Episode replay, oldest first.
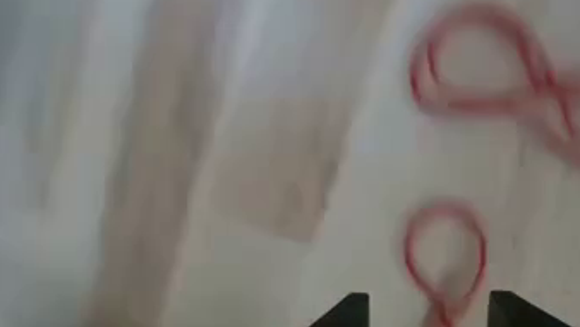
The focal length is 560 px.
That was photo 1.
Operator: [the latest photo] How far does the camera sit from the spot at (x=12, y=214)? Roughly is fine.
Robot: 21 centimeters
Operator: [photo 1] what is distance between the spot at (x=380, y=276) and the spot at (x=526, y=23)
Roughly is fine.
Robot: 9 centimeters
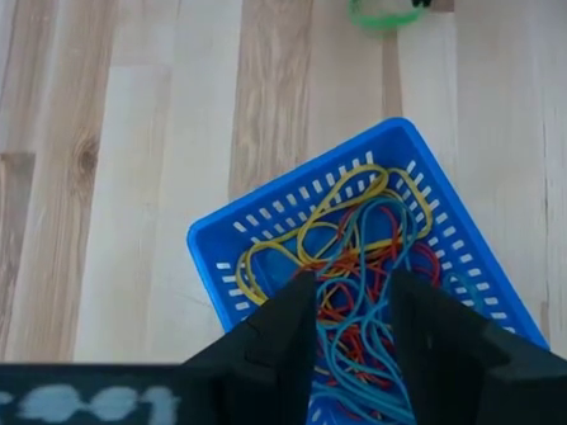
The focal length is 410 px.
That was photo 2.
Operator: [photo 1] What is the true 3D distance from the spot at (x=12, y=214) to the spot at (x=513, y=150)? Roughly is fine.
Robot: 17 centimeters
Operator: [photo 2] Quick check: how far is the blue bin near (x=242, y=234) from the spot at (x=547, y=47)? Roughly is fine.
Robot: 21 centimeters
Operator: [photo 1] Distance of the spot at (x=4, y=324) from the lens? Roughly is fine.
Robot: 21 centimeters
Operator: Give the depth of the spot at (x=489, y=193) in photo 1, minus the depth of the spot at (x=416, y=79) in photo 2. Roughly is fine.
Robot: -7 centimeters
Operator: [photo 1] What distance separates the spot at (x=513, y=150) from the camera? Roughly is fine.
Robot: 17 centimeters
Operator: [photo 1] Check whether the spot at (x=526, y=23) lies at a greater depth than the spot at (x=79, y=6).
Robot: Nope
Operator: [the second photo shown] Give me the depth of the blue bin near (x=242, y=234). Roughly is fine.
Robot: 21 centimeters
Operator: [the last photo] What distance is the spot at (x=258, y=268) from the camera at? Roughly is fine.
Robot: 23 centimeters
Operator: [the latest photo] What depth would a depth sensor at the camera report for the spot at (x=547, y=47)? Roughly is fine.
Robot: 23 centimeters
